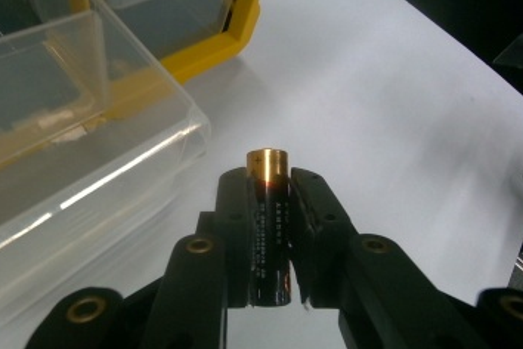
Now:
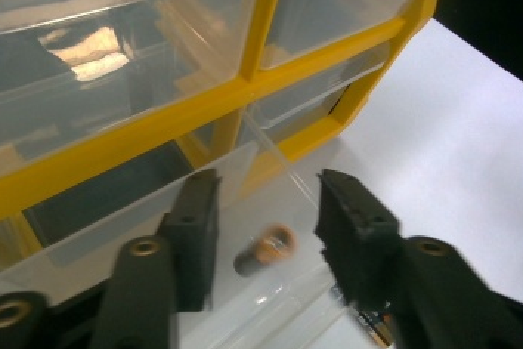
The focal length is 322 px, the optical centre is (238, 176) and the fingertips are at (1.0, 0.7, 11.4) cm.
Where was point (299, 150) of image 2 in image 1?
[190, 64]
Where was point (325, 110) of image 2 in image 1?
[219, 25]
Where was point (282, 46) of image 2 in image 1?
out of view
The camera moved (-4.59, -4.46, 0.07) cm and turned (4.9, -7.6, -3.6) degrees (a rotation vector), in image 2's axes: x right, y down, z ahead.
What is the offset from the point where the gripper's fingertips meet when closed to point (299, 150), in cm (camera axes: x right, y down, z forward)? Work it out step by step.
Same point in image 1: (190, 64)
Lens distortion: small
Corrected for the turn = (190, 64) rotated by (-4.9, 7.6, 3.6) degrees = (240, 94)
Disparity in x = 240 - 299 = -59 px
Pixels from centre = 240 - 238 = 2 px
Depth = (focal length * move right - pixels from centre * move ahead) / disparity = (322 * (-4.59) - 2 * 0.07) / (-59) = (-1477.98 - 0.14) / (-59) = -1478.12 / (-59) = 25.1 cm
Right of the camera = (x - centre x) * depth / focal length = (299 - 238) * 25.1 / 322 = 4.8 cm
Down from the camera = (y - centre y) * depth / focal length = (150 - 176) * 25.1 / 322 = -2.0 cm
Offset = (right, down, depth) - fingertips = (4.8, -2.0, 25.1) - (1.0, 0.7, 11.4) = (3.8, -2.7, 13.7) cm
Is that point where the fingertips would close? no
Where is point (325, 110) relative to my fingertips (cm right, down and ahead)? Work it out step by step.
Same point in image 1: (219, 25)
Lens distortion: small
Corrected for the turn = (219, 25) rotated by (-4.9, 7.6, 3.6) degrees = (270, 57)
Disparity in x = 270 - 325 = -55 px
Pixels from centre = 270 - 238 = 32 px
Depth = (focal length * move right - pixels from centre * move ahead) / disparity = (322 * (-4.59) - 32 * 0.07) / (-55) = (-1477.98 - 2.24) / (-55) = -1480.22 / (-55) = 26.9 cm
Right of the camera ≈ 7.4 cm
Down from the camera ≈ -5.6 cm
Offset = (right, down, depth) - fingertips = (7.4, -5.6, 26.9) - (1.0, 0.7, 11.4) = (6.4, -6.3, 15.5) cm
Is that point where the fingertips would close? no
